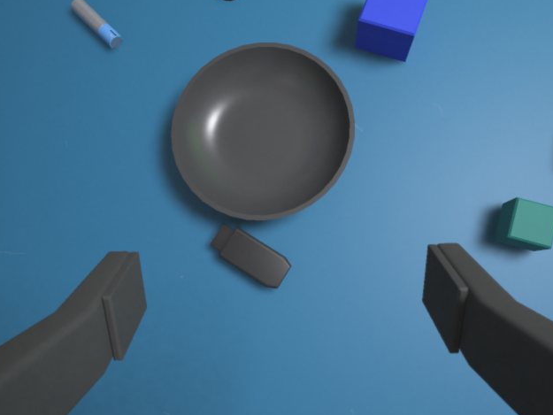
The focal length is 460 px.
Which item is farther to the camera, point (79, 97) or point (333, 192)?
point (79, 97)

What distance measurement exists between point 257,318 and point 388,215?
0.103m

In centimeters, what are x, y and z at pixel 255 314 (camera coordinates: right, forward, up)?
(-1.3, 28.2, -6.6)

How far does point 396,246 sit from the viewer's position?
279mm

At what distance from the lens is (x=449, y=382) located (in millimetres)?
264

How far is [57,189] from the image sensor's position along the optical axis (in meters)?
0.309

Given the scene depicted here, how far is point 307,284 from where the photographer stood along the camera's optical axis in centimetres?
28.1

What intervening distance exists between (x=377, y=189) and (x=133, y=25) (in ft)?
0.676

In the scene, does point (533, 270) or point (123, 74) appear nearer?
point (533, 270)

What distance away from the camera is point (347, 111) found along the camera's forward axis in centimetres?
27.2

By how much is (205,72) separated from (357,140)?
0.346ft

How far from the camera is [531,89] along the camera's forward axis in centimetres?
28.6

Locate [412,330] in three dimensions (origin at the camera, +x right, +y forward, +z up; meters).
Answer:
(0.081, 0.270, -0.073)

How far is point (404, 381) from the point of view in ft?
0.874

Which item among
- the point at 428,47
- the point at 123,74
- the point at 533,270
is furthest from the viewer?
the point at 123,74

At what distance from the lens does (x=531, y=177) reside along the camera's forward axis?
27.7cm

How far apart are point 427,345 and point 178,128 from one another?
0.199 m
